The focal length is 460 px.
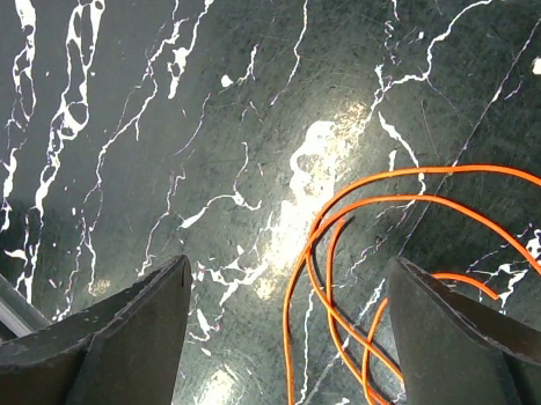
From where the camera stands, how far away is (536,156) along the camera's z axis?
0.533ft

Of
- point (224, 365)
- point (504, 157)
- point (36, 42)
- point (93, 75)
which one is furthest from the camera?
point (36, 42)

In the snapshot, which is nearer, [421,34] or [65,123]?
[421,34]

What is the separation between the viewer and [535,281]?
0.545 ft

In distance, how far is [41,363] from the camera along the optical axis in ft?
0.218

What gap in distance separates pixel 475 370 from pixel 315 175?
5.40 inches

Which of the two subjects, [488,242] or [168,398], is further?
[488,242]

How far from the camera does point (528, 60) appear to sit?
0.161 metres

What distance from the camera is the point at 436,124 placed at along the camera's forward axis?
179 mm

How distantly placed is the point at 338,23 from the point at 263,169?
0.240 ft

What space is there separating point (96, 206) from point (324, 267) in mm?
147

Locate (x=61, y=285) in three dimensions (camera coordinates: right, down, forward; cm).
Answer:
(-13.4, 5.3, 29.6)

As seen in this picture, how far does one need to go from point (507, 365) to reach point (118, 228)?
0.237 meters

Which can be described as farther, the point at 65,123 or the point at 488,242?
the point at 65,123

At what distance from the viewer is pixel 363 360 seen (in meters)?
0.200

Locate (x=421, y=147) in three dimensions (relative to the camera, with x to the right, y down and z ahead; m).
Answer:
(0.061, -0.022, 0.182)

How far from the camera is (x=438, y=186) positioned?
180mm

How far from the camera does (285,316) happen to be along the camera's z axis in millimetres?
219

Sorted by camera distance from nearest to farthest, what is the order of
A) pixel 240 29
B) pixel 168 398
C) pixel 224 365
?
pixel 168 398 < pixel 240 29 < pixel 224 365

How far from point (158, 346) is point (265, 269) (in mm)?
112

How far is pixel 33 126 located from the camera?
29.5 centimetres

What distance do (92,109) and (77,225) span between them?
71 mm

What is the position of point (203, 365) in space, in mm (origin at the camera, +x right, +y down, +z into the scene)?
(-36, 88, 247)
